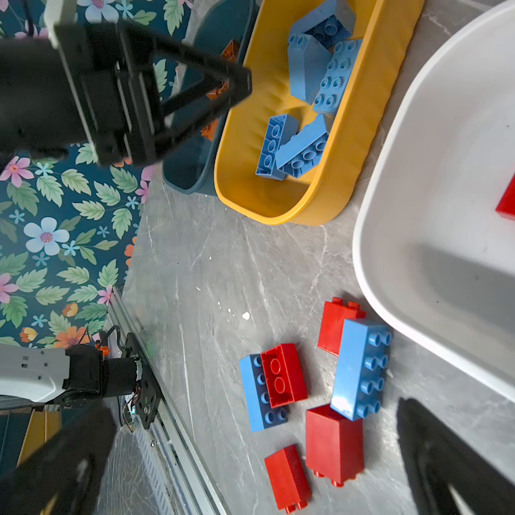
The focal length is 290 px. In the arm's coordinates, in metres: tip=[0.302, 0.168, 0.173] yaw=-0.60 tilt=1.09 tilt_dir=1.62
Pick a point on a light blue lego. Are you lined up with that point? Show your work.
Light blue lego: pixel (366, 337)
Going straight down, the gripper lands at: (431, 386)
Offset right in the picture ≈ -0.027 m
Offset up in the picture ≈ 0.030 m
Picture right, in the arm's axes = (cos(yaw), sin(yaw)) = (cos(-0.60), sin(-0.60)) = (0.825, -0.565)
Picture up, in the arm's axes = (-sin(yaw), cos(yaw)) = (0.565, 0.825)
Move = offset right × picture right + offset up × picture up = -0.027 × (0.825, -0.565) + 0.030 × (0.565, 0.825) = (-0.005, 0.040) m
Target = tip + move = (0.302, 0.168) + (-0.005, 0.040) = (0.297, 0.208) m
Distance to move = √((-0.005)² + 0.040²) = 0.040 m
Lined up (within 0.02 m)? 0.040 ≥ 0.02, so no
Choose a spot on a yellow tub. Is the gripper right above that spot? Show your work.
Yellow tub: pixel (308, 199)
Going straight down, the gripper lands at: (431, 386)
Offset right in the picture ≈ -0.039 m
Offset up in the picture ≈ 0.122 m
Picture right, in the arm's axes = (cos(yaw), sin(yaw)) = (cos(-0.60), sin(-0.60)) = (0.825, -0.565)
Picture up, in the arm's axes = (-sin(yaw), cos(yaw)) = (0.565, 0.825)
Move = offset right × picture right + offset up × picture up = -0.039 × (0.825, -0.565) + 0.122 × (0.565, 0.825) = (0.037, 0.123) m
Target = tip + move = (0.302, 0.168) + (0.037, 0.123) = (0.339, 0.291) m
Distance to move = √(0.037² + 0.123²) = 0.128 m
Lined up (within 0.02 m)? 0.128 ≥ 0.02, so no
